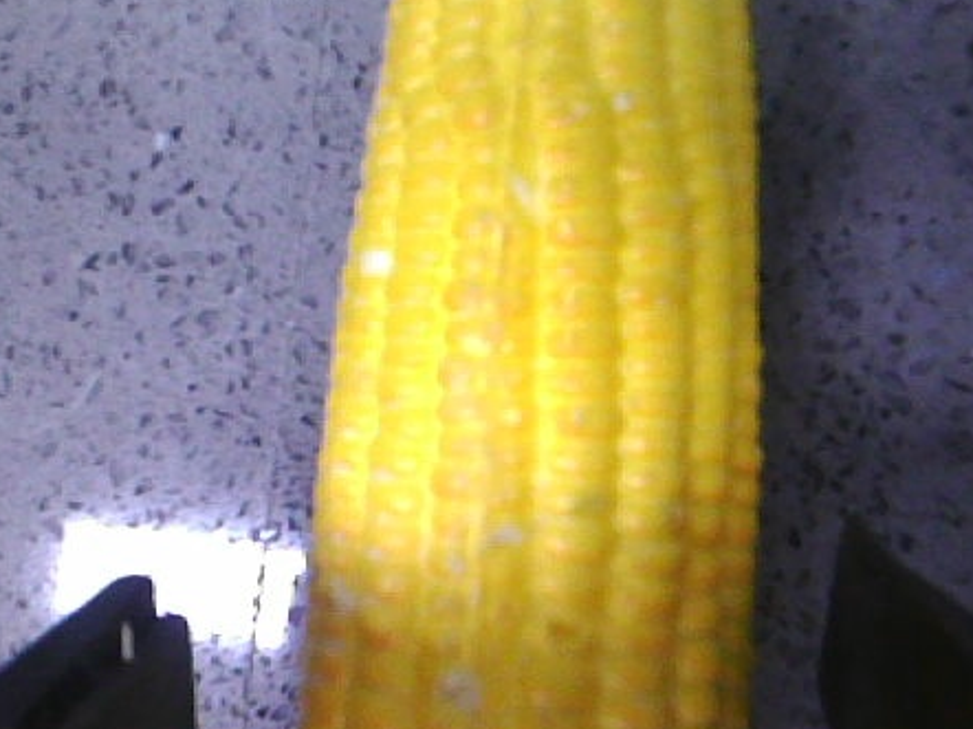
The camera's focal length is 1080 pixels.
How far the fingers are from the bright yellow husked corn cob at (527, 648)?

My estimate: 0.011 meters.

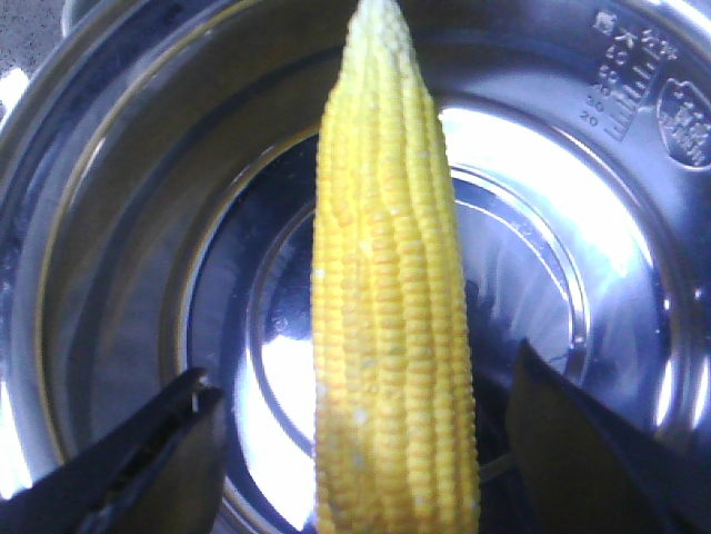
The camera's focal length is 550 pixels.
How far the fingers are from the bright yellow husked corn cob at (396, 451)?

My estimate: 0.016 meters.

